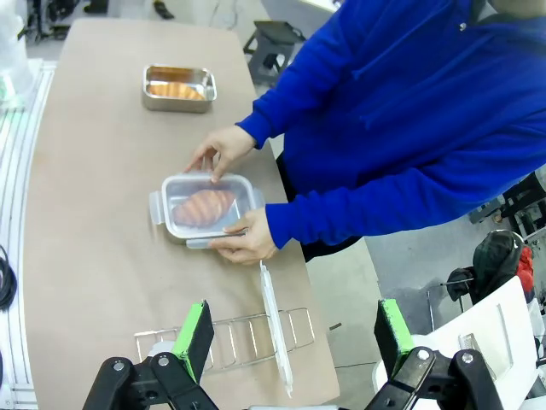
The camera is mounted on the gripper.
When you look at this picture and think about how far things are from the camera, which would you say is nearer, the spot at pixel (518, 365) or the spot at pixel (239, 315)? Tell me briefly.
The spot at pixel (239, 315), I think.
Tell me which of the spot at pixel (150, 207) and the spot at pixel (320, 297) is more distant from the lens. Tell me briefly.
The spot at pixel (320, 297).
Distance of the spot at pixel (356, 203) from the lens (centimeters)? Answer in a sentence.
The spot at pixel (356, 203) sits about 52.0 cm away.
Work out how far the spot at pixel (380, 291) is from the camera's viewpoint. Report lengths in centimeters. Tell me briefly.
Approximately 192.4 cm.
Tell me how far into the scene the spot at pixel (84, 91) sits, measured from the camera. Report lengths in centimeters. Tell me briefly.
64.8 cm from the camera.
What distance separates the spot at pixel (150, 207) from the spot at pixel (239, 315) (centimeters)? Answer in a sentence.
That's roughly 27.6 cm.
